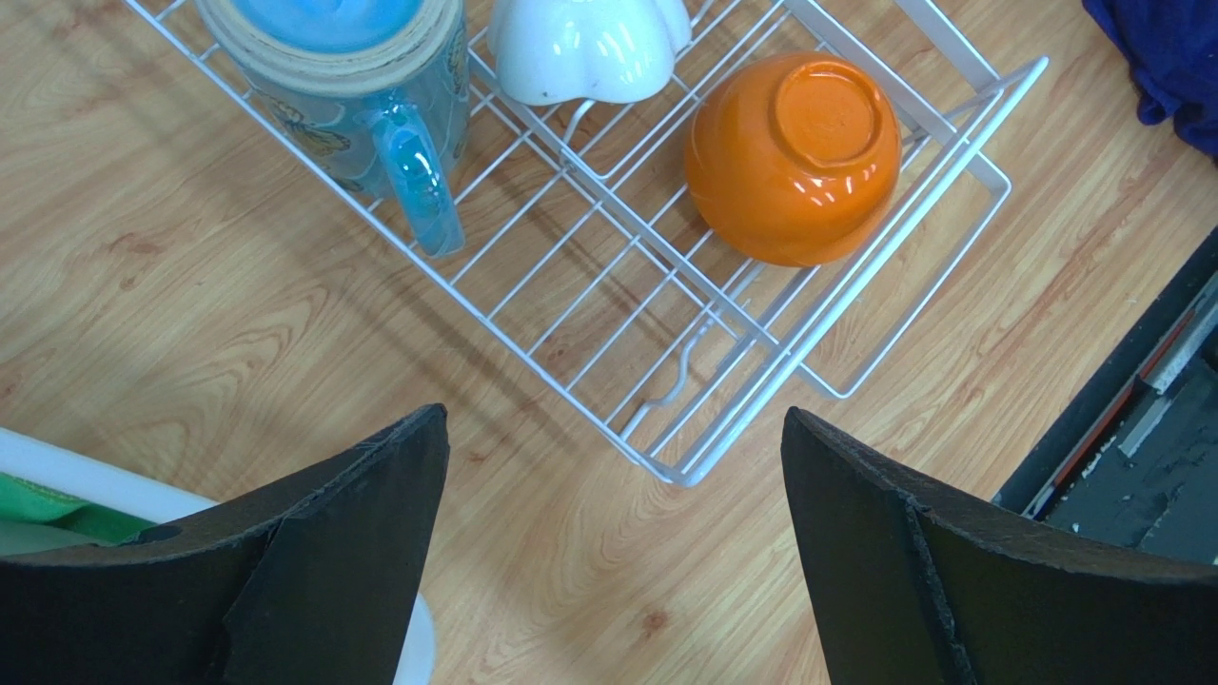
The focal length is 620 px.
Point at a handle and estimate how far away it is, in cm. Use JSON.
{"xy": [400, 131], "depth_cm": 21.6}
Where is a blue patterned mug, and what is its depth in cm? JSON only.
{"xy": [353, 65], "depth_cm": 19.6}
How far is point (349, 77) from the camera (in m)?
0.196
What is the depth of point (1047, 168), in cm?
43.9
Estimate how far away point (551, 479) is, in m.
0.358
